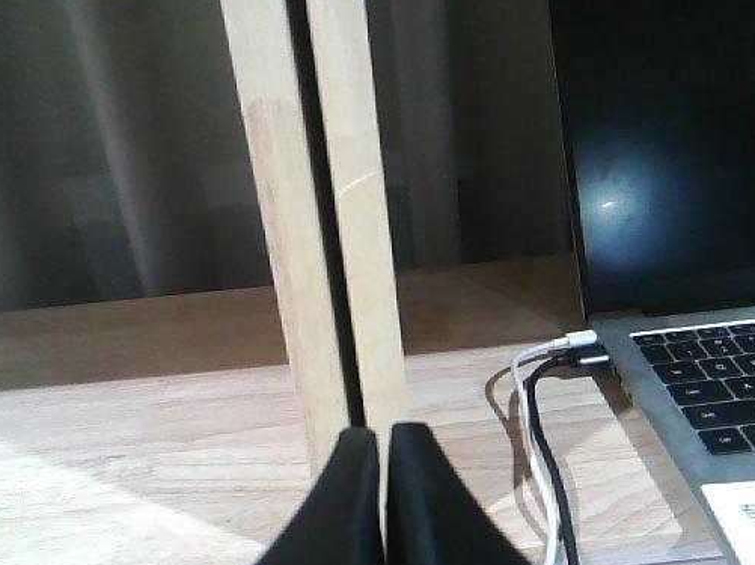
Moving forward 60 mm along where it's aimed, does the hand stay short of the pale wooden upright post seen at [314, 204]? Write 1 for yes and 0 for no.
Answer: 1
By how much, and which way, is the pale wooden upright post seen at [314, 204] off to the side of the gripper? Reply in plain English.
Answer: To line the gripper up with the pale wooden upright post seen at [314, 204], it needs to move 20 mm left.
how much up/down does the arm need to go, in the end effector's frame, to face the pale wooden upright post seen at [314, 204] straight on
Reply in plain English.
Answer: Aligning the fingers with the pale wooden upright post seen at [314, 204], as seen in the wrist camera, takes a vertical move of 13 mm up.
